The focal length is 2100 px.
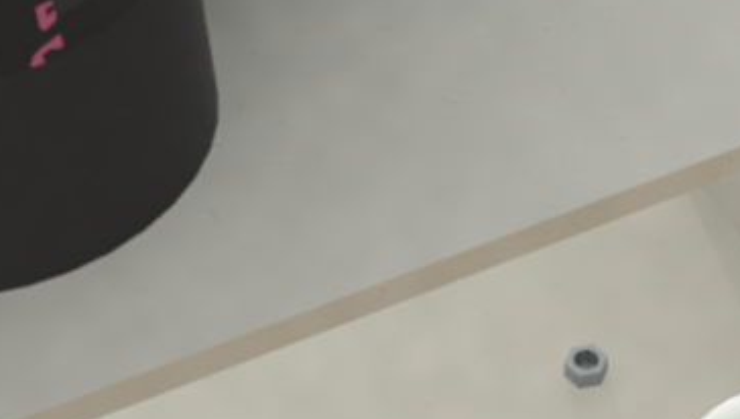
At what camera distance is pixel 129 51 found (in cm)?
30.5

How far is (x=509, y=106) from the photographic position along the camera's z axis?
1.118ft

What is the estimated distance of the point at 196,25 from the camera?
1.066 ft

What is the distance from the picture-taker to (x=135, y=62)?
0.307 metres

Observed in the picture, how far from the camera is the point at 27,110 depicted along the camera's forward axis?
298 mm
